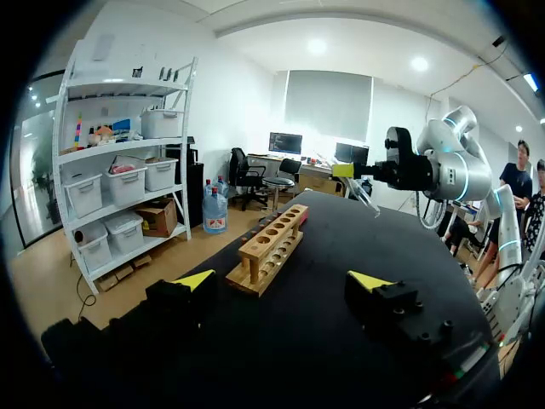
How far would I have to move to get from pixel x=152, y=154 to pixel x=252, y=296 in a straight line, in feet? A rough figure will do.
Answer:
6
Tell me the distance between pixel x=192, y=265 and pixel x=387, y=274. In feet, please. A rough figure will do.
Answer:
5
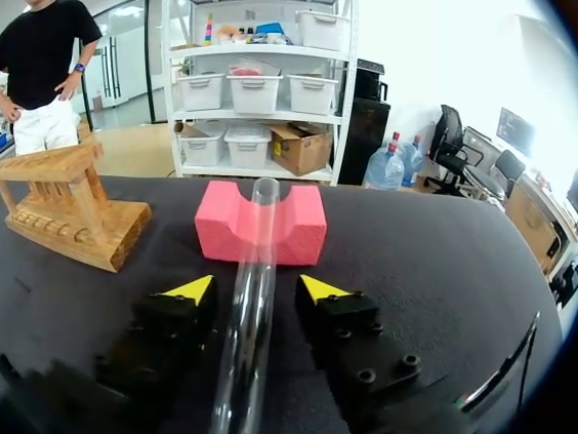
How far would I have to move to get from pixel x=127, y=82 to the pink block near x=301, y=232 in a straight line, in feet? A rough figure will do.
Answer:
13
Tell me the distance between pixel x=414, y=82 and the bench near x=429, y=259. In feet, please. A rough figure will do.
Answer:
7
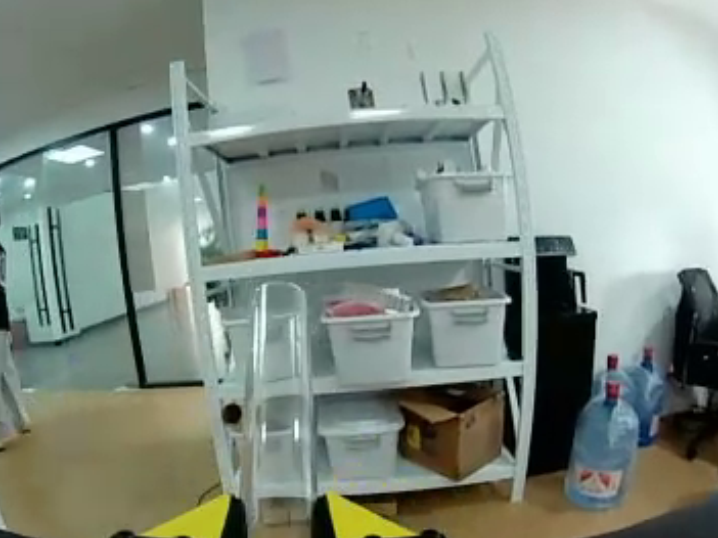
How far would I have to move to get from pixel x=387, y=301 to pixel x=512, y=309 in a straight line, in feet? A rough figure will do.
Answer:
2
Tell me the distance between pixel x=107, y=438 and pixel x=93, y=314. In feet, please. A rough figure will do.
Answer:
5
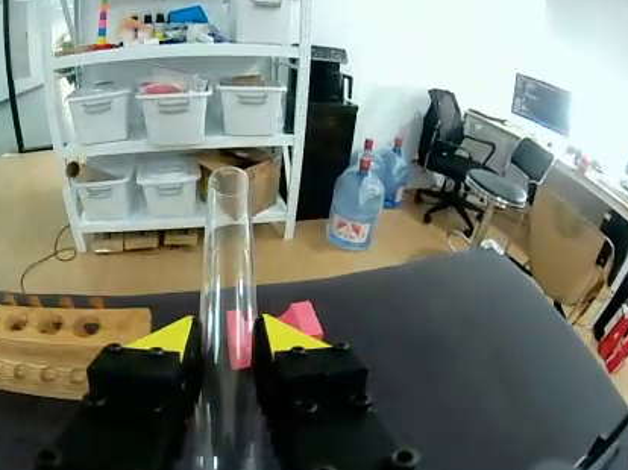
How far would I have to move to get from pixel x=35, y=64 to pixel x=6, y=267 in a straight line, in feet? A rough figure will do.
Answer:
7
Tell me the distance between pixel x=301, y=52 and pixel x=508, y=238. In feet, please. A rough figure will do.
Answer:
6
